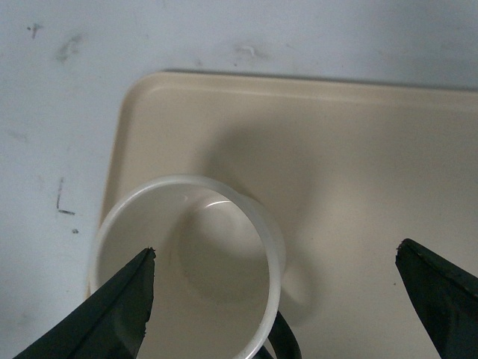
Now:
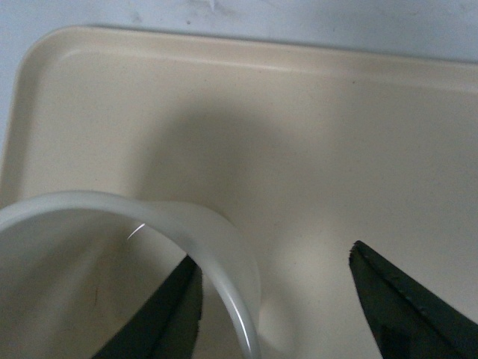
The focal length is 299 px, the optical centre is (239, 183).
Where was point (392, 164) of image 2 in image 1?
[386, 165]
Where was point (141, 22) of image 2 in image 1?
[203, 66]
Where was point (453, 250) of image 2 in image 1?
[436, 231]
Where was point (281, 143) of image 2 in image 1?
[302, 150]
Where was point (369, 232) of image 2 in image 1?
[368, 216]
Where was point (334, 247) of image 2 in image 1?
[341, 227]
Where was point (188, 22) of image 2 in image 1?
[235, 65]
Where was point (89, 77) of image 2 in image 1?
[166, 105]
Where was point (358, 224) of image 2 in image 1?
[360, 210]
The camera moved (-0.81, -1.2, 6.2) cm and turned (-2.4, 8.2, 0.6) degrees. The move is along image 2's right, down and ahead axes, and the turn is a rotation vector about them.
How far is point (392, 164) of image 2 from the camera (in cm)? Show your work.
In image 1: (386, 165)
Lens distortion: small
Without the rotation = (386, 165) rotated by (2.4, -8.2, -0.6) degrees = (336, 153)
Disparity in x = 336 - 392 = -56 px
Pixels from centre = 336 - 239 = 97 px
Depth = (focal length * move right - pixels from centre * move ahead) / disparity = (299 * (-0.81) - 97 * 6.2) / (-56) = (-242.19 - 601.4) / (-56) = -843.59 / (-56) = 15.1 cm
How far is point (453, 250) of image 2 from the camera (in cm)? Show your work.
In image 1: (436, 231)
Lens distortion: small
Without the rotation = (436, 231) rotated by (2.4, -8.2, -0.6) degrees = (379, 213)
Disparity in x = 379 - 453 = -74 px
Pixels from centre = 379 - 239 = 140 px
Depth = (focal length * move right - pixels from centre * move ahead) / disparity = (299 * (-0.81) - 140 * 6.2) / (-74) = (-242.19 - 868) / (-74) = -1110.19 / (-74) = 15.0 cm
